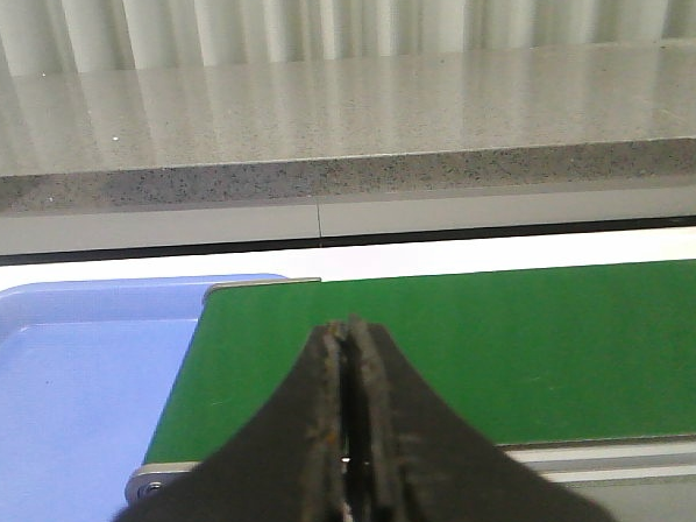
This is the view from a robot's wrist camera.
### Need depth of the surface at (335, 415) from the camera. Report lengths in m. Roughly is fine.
0.08 m.

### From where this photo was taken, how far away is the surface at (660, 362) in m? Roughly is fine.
0.29 m.

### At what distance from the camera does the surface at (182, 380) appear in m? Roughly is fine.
0.31 m.

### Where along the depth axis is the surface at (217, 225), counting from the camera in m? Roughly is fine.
0.57 m.

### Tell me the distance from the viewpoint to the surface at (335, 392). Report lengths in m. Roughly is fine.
0.08 m.

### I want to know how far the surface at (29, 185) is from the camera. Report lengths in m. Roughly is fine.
0.54 m.

